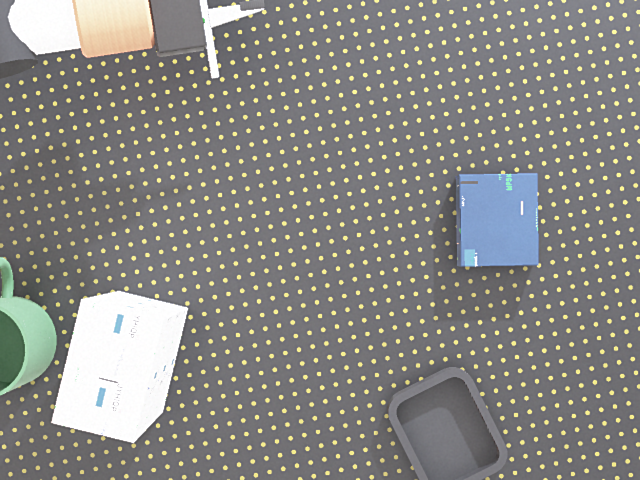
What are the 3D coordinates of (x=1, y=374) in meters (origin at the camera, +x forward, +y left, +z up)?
(1.138, 0.292, -0.123)

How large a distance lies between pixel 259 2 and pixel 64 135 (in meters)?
0.239

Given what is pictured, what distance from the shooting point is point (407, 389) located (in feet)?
3.694

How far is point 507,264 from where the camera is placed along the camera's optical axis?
43.77 inches

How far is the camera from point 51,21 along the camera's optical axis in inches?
39.06

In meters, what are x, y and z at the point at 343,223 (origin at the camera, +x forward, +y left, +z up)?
(1.142, -0.022, 0.015)

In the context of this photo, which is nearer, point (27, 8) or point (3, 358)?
point (27, 8)

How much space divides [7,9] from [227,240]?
0.290 meters

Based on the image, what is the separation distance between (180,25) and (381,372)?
0.367 metres

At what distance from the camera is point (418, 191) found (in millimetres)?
1143

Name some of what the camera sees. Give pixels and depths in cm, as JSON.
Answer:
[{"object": "box", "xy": [119, 365], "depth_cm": 96.2}]

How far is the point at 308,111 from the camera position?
1.143 metres

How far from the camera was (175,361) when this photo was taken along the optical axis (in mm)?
1142

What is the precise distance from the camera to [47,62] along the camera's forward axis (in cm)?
114.3

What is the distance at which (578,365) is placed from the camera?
1.142 metres

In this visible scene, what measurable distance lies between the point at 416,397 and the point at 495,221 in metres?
0.177
